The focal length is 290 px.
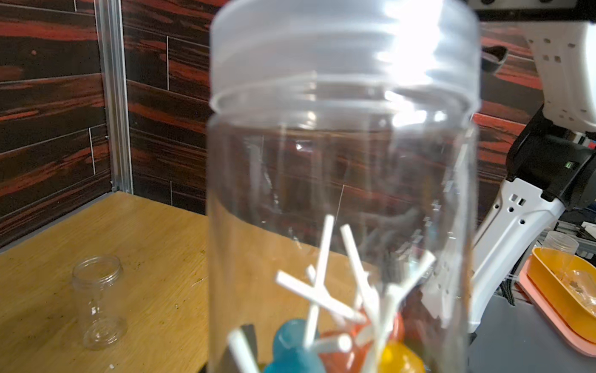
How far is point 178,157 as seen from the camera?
0.756 m

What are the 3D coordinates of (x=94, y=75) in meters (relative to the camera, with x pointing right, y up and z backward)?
(-0.449, 0.234, -0.682)

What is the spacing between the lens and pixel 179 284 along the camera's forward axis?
1.814 ft

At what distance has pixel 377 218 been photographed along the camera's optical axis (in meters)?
0.060

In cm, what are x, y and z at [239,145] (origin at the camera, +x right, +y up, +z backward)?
(-1.2, 0.8, -6.4)

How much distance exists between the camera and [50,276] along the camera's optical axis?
0.530m

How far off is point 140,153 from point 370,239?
33.00 inches

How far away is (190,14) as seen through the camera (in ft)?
2.038

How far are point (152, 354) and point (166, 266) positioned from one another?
0.564 ft

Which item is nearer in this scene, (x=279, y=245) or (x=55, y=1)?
(x=279, y=245)

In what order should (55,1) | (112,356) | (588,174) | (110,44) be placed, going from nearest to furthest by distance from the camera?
(588,174) → (112,356) → (55,1) → (110,44)

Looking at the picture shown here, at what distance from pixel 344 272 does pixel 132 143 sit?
842 millimetres

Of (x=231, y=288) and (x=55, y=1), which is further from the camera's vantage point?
(x=55, y=1)

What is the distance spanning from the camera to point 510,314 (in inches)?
23.45

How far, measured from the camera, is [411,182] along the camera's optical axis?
0.061 metres

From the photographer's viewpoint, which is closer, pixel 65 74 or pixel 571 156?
pixel 571 156

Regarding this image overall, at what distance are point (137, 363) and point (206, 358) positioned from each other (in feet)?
0.293

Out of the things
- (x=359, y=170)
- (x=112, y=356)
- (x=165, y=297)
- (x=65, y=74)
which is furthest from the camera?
(x=65, y=74)

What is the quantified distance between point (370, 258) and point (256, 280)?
24 mm

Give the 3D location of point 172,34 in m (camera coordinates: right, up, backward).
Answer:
(-0.270, 0.312, -0.646)

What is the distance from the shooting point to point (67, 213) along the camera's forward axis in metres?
0.695

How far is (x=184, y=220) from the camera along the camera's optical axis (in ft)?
2.347

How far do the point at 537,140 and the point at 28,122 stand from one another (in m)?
0.831
